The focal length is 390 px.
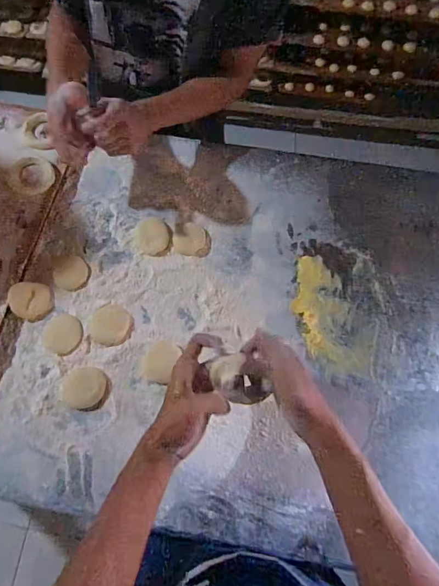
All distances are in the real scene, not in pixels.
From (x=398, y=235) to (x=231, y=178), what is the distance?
0.307m

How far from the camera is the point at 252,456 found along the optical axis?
0.564m

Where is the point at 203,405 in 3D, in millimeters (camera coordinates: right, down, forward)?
(-21, 117, 454)

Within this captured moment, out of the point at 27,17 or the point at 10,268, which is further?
the point at 27,17

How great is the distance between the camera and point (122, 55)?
2.126ft

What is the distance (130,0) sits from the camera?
1.906 ft

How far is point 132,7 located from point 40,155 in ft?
0.981

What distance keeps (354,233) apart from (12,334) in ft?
1.908

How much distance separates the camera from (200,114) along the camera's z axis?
2.471 feet

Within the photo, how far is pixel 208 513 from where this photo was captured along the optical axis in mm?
538

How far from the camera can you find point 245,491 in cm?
55.1

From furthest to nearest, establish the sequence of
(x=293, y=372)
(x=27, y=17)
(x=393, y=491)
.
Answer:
(x=27, y=17), (x=393, y=491), (x=293, y=372)

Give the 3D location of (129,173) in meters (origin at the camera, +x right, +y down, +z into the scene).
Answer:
(-0.171, -0.229, 0.700)

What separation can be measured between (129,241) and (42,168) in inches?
8.21

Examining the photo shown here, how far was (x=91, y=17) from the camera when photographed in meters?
0.592

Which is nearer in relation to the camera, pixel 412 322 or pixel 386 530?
pixel 386 530

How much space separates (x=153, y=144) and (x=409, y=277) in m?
0.505

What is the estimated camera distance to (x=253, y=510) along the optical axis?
54.5 centimetres

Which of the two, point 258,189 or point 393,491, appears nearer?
point 393,491

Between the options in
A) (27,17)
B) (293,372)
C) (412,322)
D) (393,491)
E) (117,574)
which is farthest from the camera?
(27,17)

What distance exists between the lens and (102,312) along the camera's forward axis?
1.978ft

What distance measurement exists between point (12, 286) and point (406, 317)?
60.2cm

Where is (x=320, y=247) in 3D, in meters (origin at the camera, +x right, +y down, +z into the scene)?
(0.168, -0.084, 0.684)
